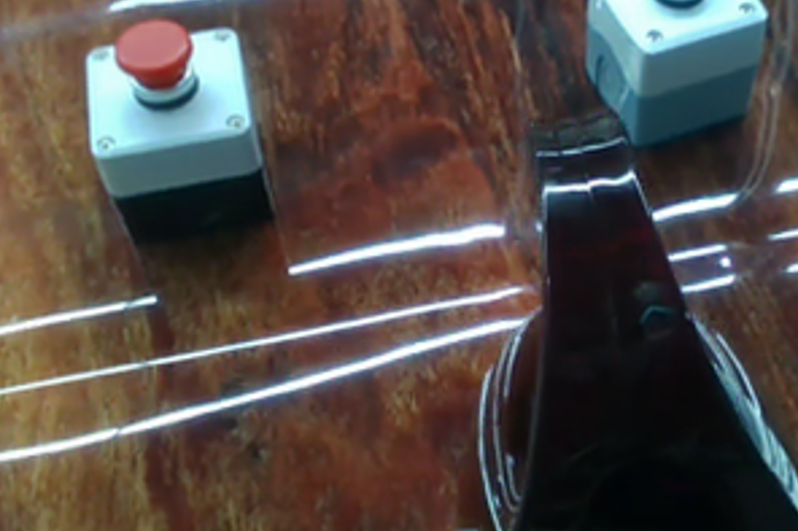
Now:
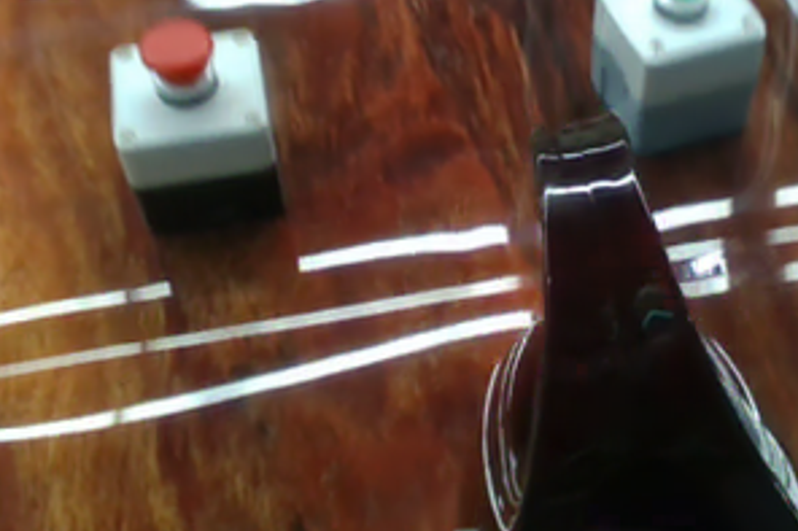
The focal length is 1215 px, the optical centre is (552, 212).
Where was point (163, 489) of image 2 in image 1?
[152, 517]
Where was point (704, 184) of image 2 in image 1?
[705, 178]
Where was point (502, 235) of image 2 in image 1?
[498, 237]
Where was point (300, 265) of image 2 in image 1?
[289, 272]
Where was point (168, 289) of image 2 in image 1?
[153, 302]
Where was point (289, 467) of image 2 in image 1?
[283, 491]
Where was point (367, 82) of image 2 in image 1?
[354, 77]
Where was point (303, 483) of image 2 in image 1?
[297, 508]
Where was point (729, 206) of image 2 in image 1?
[731, 200]
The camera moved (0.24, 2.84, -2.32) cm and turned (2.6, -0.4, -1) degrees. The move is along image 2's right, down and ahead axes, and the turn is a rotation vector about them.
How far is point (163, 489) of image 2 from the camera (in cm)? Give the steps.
In image 1: (152, 517)
Lens distortion: small
With the camera's turn undone = (152, 517) rotated by (-2.6, 0.4, 1) degrees = (151, 568)
Parallax in y = 568 - 489 = 79 px
Pixels from centre = 568 - 212 = 356 px
Depth = (focal length × move down - pixels from centre × move ahead) / parallax = (1215 × 2.84 - 356 × (-2.32)) / 79 = (3450.6 - (-825.92)) / 79 = 4276.52 / 79 = 54.1 cm
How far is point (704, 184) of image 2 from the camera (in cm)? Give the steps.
In image 1: (705, 178)
Lens distortion: small
With the camera's turn undone = (705, 178) rotated by (-2.6, 0.4, 1) degrees = (714, 236)
Parallax in y = 236 - 184 = 52 px
Pixels from centre = 236 - 212 = 24 px
Depth = (focal length × move down - pixels from centre × move ahead) / parallax = (1215 × 2.84 - 24 × (-2.32)) / 52 = (3450.6 - (-55.68)) / 52 = 3506.28 / 52 = 67.4 cm
